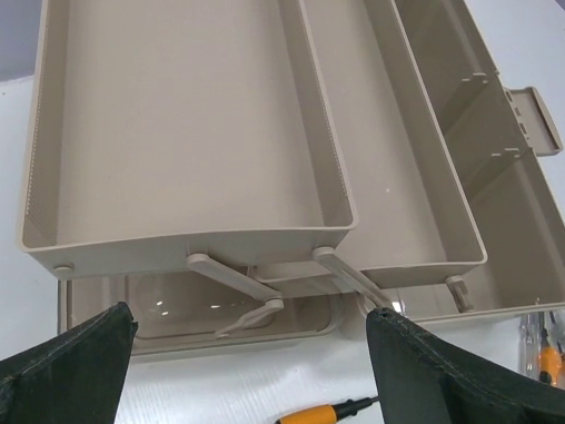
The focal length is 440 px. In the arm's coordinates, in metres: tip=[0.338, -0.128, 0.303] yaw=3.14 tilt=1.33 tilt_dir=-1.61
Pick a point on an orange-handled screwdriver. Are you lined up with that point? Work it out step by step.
Orange-handled screwdriver: pixel (308, 422)
Going straight down, the gripper lands at: (219, 417)
Gap right in the image ≈ 0.080 m
Gap up in the image ≈ -0.005 m
Image right, in the arm's axes = (cos(yaw), sin(yaw)) = (cos(3.14), sin(3.14)) = (-1.000, 0.002)
Image up, in the arm's axes = (-sin(yaw), cos(yaw)) = (-0.002, -1.000)
Move = gap right × image right + gap up × image up = 0.080 × (-1.000, 0.002) + (-0.005) × (-0.002, -1.000) = (-0.080, 0.005) m
New position = tip + move = (0.338, -0.128) + (-0.080, 0.005) = (0.258, -0.123) m
Distance to move = √((-0.080)² + 0.005²) = 0.080 m
Lined up (within 0.02 m)? 0.080 ≥ 0.02, so no
